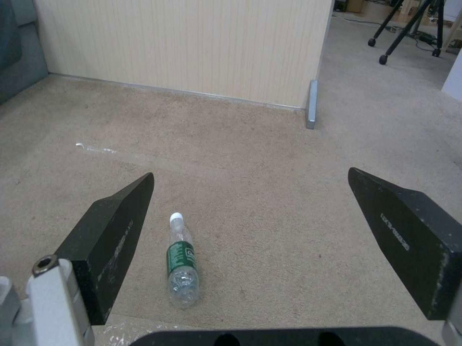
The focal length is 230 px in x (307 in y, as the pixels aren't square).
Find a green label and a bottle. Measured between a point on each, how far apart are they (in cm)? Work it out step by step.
Green label: pixel (180, 253), depth ≈ 47.5 cm
Bottle: pixel (183, 278), depth ≈ 44.5 cm
Difference in the image plane ≈ 3.1 cm
Depth difference = 47.5 − 44.5 = 3.0 cm
Total distance = √(difference in the image plane² + depth difference²) = √(3.1² + 3.0²) = 4.3 cm
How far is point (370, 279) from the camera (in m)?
0.549
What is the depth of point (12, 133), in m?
0.772
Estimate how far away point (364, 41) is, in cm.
215.8
